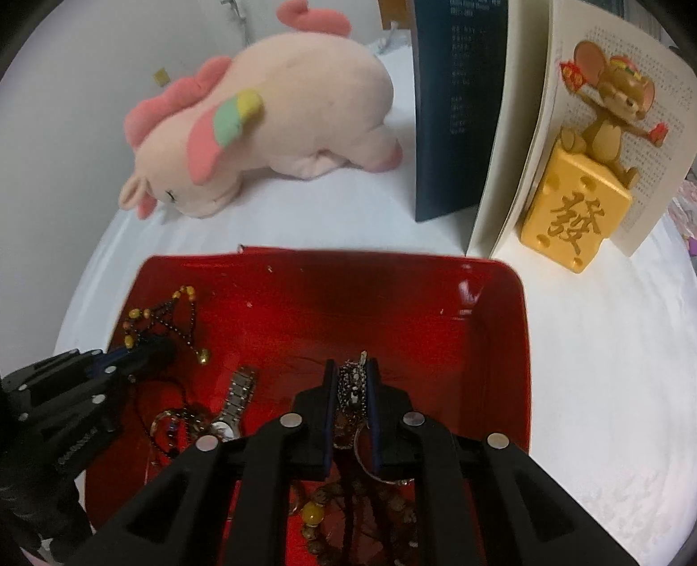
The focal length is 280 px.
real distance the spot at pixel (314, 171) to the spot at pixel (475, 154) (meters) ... 0.160
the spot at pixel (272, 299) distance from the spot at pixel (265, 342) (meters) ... 0.031
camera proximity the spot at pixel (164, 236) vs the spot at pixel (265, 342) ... spot at pixel (265, 342)
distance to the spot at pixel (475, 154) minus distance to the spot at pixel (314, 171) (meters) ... -0.099
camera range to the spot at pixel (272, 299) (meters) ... 0.192
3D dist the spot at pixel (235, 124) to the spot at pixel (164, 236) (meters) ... 0.202
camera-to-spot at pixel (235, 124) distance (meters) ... 0.171
